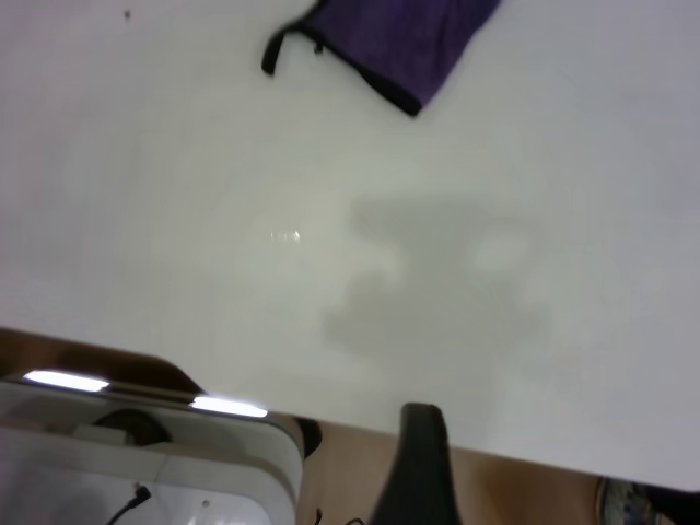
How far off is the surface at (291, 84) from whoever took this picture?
49.3 centimeters.
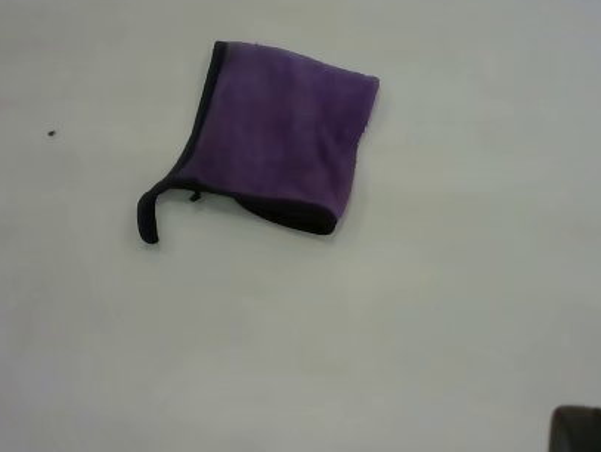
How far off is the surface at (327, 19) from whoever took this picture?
63.1 centimeters.
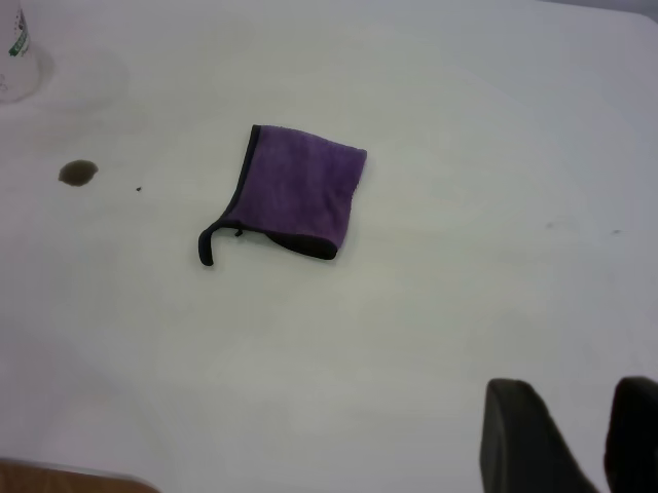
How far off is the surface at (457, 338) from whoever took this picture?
50.9 centimeters.
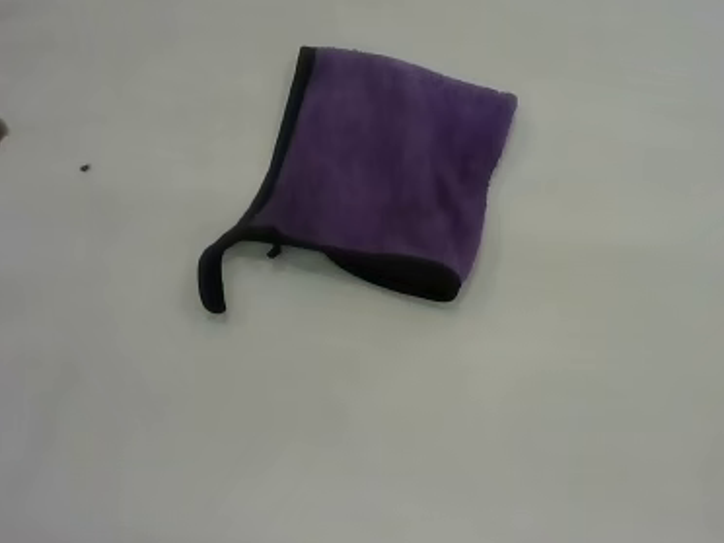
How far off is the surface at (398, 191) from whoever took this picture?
56.3 centimeters.
